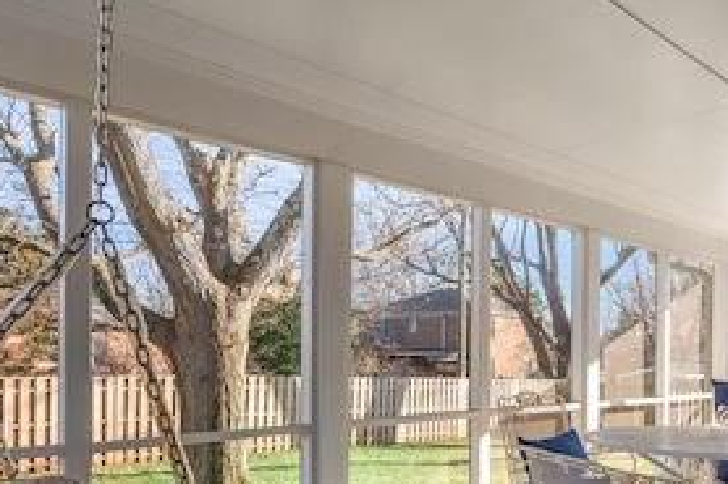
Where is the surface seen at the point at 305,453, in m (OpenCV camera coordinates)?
(-0.28, 1.11, 3.83)

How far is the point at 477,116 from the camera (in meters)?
4.00

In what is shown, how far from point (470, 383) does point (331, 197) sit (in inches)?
57.4

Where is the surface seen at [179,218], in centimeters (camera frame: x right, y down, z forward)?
(-83, -8, 379)

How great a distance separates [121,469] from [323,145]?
1806 millimetres

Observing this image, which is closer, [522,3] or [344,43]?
[522,3]

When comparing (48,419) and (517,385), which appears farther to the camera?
(517,385)

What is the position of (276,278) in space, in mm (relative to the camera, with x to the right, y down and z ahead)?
(-413, 210, 3961)

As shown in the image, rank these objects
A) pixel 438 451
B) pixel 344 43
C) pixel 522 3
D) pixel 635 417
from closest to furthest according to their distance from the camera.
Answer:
pixel 522 3, pixel 344 43, pixel 438 451, pixel 635 417

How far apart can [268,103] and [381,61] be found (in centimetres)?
66

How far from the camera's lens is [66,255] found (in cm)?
147

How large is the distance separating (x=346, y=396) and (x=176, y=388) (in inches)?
32.0

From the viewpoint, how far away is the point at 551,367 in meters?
4.99

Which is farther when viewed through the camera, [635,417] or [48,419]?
[635,417]

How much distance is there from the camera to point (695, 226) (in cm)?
621

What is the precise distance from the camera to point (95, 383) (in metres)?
3.27

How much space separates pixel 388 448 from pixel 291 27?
227cm

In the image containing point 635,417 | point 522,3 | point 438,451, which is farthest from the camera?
point 635,417

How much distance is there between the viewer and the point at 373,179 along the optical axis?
421cm

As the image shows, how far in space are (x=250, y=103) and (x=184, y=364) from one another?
1.27m

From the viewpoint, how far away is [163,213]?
3756 mm

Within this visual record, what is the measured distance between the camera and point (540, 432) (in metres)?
4.74

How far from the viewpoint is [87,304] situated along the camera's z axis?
3.28 metres
